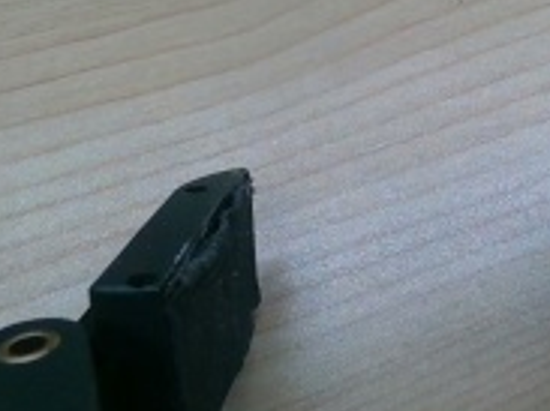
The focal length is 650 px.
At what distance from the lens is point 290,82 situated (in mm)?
130

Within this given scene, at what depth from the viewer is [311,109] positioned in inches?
5.00

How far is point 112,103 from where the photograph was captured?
0.13 metres

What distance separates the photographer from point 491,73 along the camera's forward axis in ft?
0.41

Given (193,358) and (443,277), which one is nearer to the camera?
(193,358)

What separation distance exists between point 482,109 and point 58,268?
0.268 ft

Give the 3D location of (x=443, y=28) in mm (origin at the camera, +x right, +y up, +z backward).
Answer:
(35, 37, -132)

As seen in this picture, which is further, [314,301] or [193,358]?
[314,301]

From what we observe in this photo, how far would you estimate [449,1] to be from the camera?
5.33 inches

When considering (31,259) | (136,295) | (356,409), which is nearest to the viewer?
(136,295)

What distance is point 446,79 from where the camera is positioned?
0.413ft

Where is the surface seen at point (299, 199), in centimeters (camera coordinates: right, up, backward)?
(0.5, 0.1, -11.8)

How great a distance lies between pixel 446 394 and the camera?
99 millimetres

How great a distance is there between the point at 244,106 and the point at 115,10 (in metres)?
0.04

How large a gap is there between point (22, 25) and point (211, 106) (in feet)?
0.16

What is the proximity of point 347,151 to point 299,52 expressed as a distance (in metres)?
0.03

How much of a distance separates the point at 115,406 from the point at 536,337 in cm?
6.4

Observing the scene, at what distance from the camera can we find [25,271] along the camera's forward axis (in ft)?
0.39

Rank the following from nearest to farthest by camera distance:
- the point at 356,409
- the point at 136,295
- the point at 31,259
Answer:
the point at 136,295 < the point at 356,409 < the point at 31,259

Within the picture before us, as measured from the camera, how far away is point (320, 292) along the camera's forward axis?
0.359 ft

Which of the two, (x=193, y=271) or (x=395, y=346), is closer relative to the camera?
(x=193, y=271)

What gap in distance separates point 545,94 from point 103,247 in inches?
3.42

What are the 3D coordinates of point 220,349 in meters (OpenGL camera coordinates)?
(-0.006, -0.017, -0.081)
